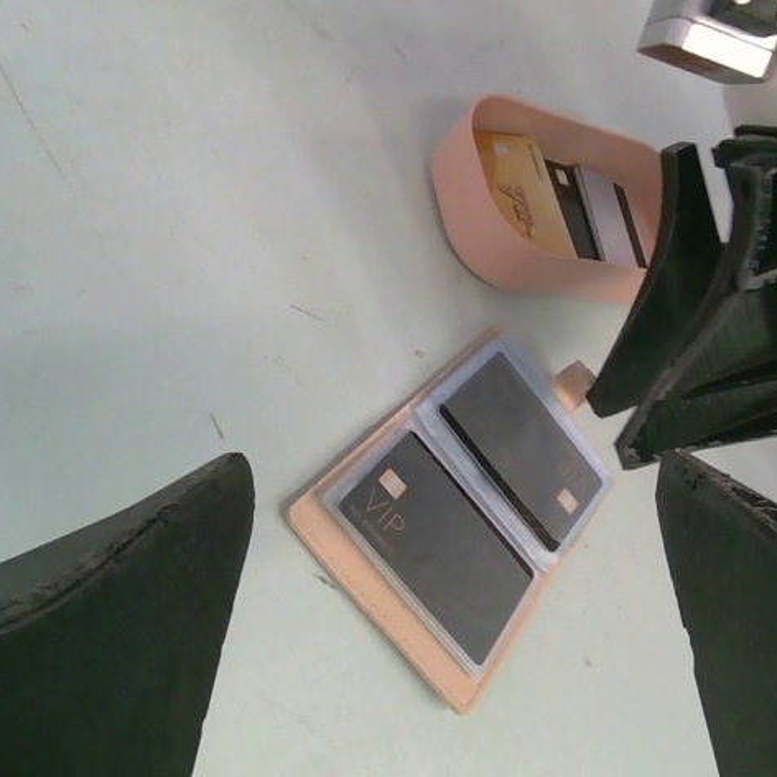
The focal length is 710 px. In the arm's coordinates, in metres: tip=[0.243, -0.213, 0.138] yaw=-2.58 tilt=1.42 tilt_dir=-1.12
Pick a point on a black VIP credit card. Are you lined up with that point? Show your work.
Black VIP credit card: pixel (412, 512)
Where the gripper would land if it went straight down: (235, 586)
Error right in the image ≈ 0.064 m
Error up in the image ≈ 0.036 m
Image right, in the arm's axes = (cos(yaw), sin(yaw)) = (cos(-2.58), sin(-2.58)) = (-0.846, -0.533)
Image up, in the arm's axes = (-sin(yaw), cos(yaw)) = (0.533, -0.846)
Move = error right * image right + error up * image up = 0.064 * (-0.846, -0.533) + 0.036 * (0.533, -0.846) = (-0.035, -0.065) m
Target = tip + move = (0.243, -0.213) + (-0.035, -0.065) = (0.208, -0.278) m
Length of the move = sqrt((-0.035)^2 + (-0.065)^2) = 0.074 m
Lined up (within 0.02 m)? 0.074 >= 0.02, so no
